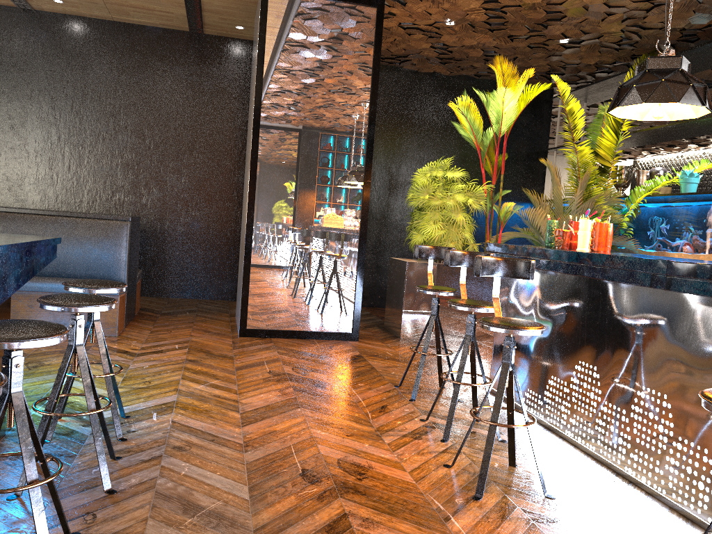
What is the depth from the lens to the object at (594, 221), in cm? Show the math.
Edges: (597, 210), (589, 247)
Physical span across the line of sight ≈ 26.3 cm
Span in the image = √((597 - 589)² + (247 - 210)²) = 38 px
Focal length ≈ 620 px
Depth = focal length · physical span / span in the image = 620 · 26.3 / 38 = 429.1 cm
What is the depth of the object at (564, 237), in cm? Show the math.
Edges: (570, 221), (570, 250)
Physical span across the line of sight ≈ 20.2 cm
Span in the image = 250 - 221 = 29 px
Depth = focal length · physical span / span in the image = 620 · 20.2 / 29 = 431.9 cm
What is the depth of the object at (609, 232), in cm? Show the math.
Edges: (610, 215), (606, 253)
Physical span across the line of sight ≈ 26.5 cm
Span in the image = √((610 - 606)² + (253 - 215)²) = 38 px
Depth = focal length · physical span / span in the image = 620 · 26.5 / 38 = 432.4 cm
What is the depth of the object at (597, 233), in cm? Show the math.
Edges: (604, 210), (603, 253)
Physical span across the line of sight ≈ 28.4 cm
Span in the image = √((604 - 603)² + (253 - 210)²) = 43 px
Depth = focal length · physical span / span in the image = 620 · 28.4 / 43 = 409.5 cm
